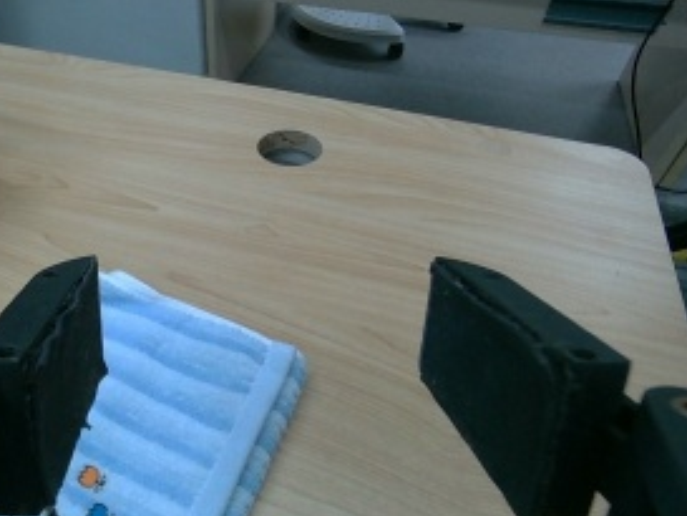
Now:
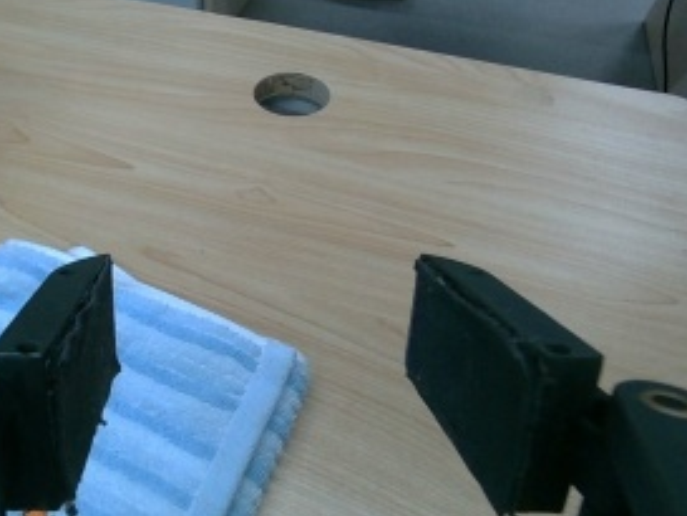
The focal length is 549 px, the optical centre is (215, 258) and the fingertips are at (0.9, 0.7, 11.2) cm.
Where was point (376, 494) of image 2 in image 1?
[363, 462]
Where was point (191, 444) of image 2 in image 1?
[213, 420]
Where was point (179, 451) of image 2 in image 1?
[203, 426]
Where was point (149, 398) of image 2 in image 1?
[178, 387]
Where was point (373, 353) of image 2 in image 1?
[359, 354]
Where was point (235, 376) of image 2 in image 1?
[247, 367]
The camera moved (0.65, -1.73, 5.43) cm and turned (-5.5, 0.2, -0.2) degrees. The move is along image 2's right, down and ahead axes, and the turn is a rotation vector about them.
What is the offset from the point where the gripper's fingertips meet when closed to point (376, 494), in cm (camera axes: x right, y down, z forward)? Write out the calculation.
Match in image 1: (363, 462)
Lens distortion: small
Without the rotation = (363, 462) rotated by (5.5, -0.2, 0.2) degrees = (356, 404)
Disparity in y = 404 - 494 = -90 px
Pixels from centre = 404 - 258 = 146 px
Depth = (focal length × move down - pixels from centre × move ahead) / disparity = (549 × (-1.73) - 146 × 5.43) / (-90) = (-949.77 - 792.78) / (-90) = -1742.55 / (-90) = 19.4 cm
Right of the camera = (x - centre x) × depth / focal length = (376 - 215) × 19.4 / 549 = 5.7 cm
Down from the camera = (y - centre y) × depth / focal length = (494 - 258) × 19.4 / 549 = 8.3 cm
Offset = (right, down, depth) - fingertips = (5.7, 8.3, 19.4) - (0.9, 0.7, 11.2) = (4.8, 7.6, 8.2) cm
If I closed now, would that point be between the fingertips? no
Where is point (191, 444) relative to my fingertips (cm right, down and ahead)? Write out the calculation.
Match in image 1: (213, 420)
Lens distortion: small
Without the rotation = (213, 420) rotated by (5.5, -0.2, 0.2) degrees = (211, 364)
Disparity in y = 364 - 444 = -80 px
Pixels from centre = 364 - 258 = 106 px
Depth = (focal length × move down - pixels from centre × move ahead) / disparity = (549 × (-1.73) - 106 × 5.43) / (-80) = (-949.77 - 575.58) / (-80) = -1525.35 / (-80) = 19.1 cm
Right of the camera = (x - centre x) × depth / focal length = (191 - 215) × 19.1 / 549 = -0.8 cm
Down from the camera = (y - centre y) × depth / focal length = (444 - 258) × 19.1 / 549 = 6.5 cm
Offset = (right, down, depth) - fingertips = (-0.8, 6.5, 19.1) - (0.9, 0.7, 11.2) = (-1.7, 5.8, 7.9) cm
If I closed now, would that point be between the fingertips? no
